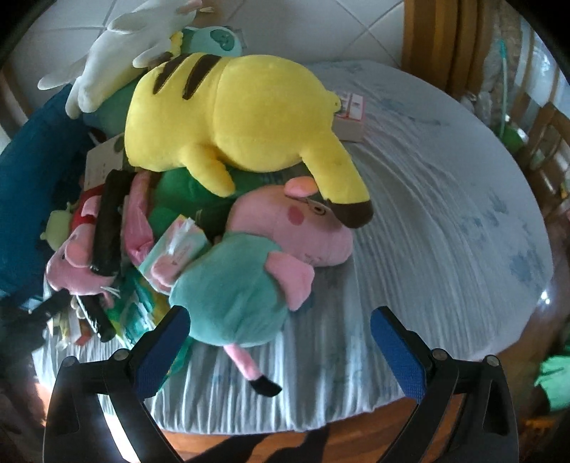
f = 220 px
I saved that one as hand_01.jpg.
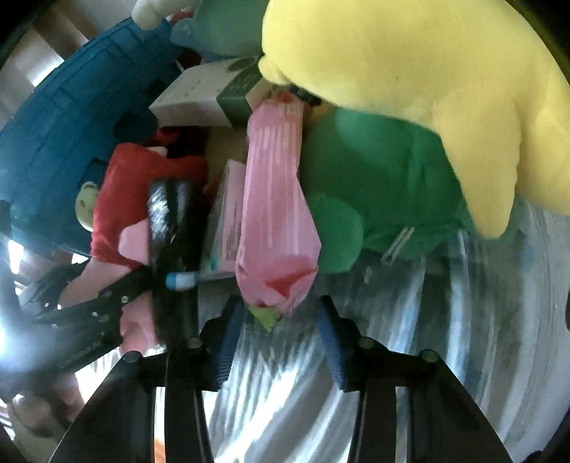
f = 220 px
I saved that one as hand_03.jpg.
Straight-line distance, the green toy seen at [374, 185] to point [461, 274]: 4.3 inches.
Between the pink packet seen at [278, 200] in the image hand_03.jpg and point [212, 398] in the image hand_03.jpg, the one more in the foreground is the pink packet seen at [278, 200] in the image hand_03.jpg.
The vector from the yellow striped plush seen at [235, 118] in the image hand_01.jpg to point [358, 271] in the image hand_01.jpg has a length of 7.8 inches.
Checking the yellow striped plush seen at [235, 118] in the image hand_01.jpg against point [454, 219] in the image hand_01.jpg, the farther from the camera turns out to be point [454, 219] in the image hand_01.jpg.
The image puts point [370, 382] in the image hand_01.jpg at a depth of 6.9 inches.
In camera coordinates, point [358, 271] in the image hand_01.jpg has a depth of 9.2 inches.
